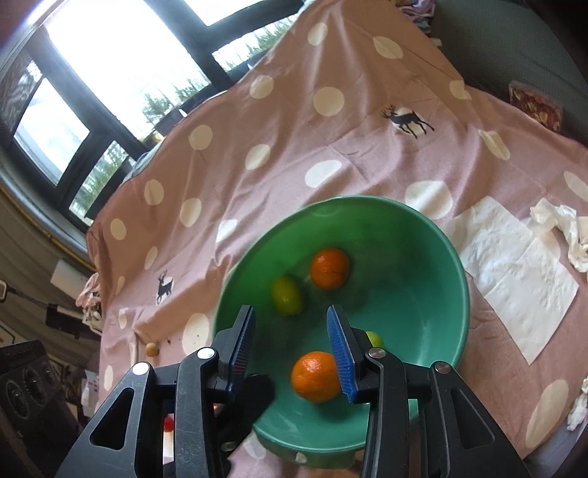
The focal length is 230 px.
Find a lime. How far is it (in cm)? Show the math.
Position in the image: (287, 295)
Edges: (282, 276), (291, 315)
Size in the image = √((291 − 282)² + (315 − 276)²) = 40 px
Real size ≈ 4.2 cm
Distance = focal length × real size ÷ size in the image = 230 × 4.2 ÷ 40 = 24.1 cm
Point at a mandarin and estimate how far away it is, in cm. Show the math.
Position in the image: (329, 268)
Edges: (330, 248), (330, 290)
Size in the image = 290 − 248 = 42 px
Real size ≈ 4.3 cm
Distance = focal length × real size ÷ size in the image = 230 × 4.3 ÷ 42 = 23.5 cm
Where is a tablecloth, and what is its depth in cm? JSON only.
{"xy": [294, 154], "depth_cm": 42.7}
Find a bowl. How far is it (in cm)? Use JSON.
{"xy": [456, 257], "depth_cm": 11.7}
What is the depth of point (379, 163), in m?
0.32
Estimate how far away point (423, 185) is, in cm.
25.5
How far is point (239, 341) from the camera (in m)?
0.09
